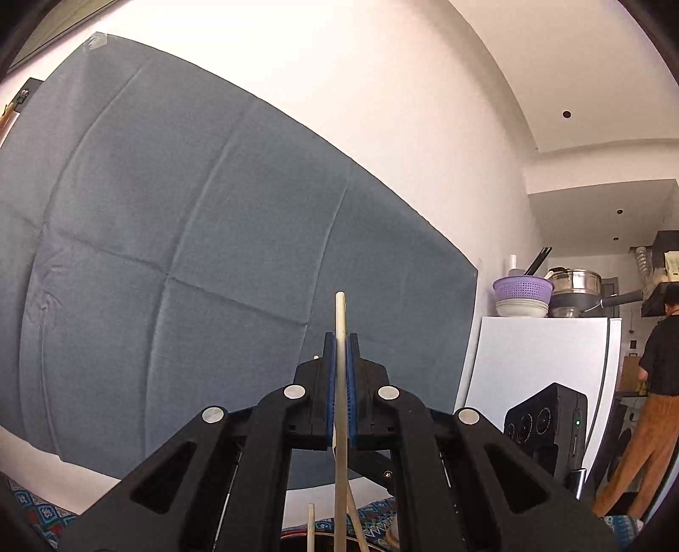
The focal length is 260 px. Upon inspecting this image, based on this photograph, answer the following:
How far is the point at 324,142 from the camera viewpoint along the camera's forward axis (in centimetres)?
40.8

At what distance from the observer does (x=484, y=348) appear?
2.451 ft

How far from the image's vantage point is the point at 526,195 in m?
1.562

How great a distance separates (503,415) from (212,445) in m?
0.867

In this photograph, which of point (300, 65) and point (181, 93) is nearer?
point (181, 93)

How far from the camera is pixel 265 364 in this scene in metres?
0.330

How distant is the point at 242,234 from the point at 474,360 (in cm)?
80.6

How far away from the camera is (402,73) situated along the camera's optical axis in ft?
1.926

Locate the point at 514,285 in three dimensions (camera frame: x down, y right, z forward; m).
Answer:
(0.029, 0.567, 0.704)

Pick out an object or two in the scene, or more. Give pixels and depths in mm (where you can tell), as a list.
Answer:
- pale wooden chopstick (340,314)
- person (654,403)
- white fridge (539,360): 588 mm
- grey-blue cloth (191,221): 278 mm

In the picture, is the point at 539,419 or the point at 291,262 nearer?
the point at 539,419

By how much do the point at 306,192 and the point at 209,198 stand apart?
14.9 cm

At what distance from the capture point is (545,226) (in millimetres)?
1874

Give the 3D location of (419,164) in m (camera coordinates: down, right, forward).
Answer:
(-0.280, 0.201, 0.590)

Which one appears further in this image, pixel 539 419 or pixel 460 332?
pixel 460 332

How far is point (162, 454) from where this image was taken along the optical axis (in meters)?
0.045

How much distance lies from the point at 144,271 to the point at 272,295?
17.2 cm

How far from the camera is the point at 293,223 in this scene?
36.9 centimetres
